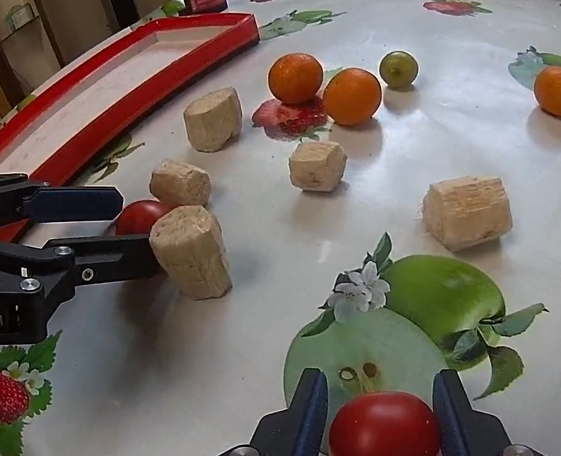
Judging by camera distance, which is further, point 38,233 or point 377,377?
point 38,233

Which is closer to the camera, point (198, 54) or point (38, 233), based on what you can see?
point (38, 233)

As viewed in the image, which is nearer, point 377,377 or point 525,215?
point 377,377

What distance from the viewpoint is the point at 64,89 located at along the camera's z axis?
40.5 centimetres

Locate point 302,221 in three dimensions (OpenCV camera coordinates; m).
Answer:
(0.010, -0.003, 0.183)

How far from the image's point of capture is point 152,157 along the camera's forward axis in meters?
0.26

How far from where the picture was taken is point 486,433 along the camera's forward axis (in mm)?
73

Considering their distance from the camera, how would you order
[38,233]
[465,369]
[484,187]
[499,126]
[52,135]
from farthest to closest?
[52,135] > [38,233] > [499,126] > [484,187] > [465,369]

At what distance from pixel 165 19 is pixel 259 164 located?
33.9 cm

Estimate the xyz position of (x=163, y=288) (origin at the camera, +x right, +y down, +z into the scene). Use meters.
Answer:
(-0.055, 0.026, 0.178)

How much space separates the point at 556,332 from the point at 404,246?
0.07 m

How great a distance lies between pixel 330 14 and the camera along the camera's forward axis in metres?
0.39

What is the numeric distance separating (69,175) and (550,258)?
0.30 m

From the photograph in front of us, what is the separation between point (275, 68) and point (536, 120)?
166 millimetres

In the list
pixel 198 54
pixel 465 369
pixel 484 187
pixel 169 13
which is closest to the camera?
pixel 465 369

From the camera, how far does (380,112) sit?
0.23 m

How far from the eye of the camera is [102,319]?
6.93 inches

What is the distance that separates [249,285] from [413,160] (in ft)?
0.34

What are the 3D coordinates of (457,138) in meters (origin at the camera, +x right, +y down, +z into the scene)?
(0.094, -0.052, 0.201)

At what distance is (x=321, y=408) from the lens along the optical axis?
10.2 centimetres

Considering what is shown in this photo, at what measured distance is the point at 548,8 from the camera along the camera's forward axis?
343mm

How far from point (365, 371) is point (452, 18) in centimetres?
35.6

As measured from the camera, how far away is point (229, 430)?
127 mm
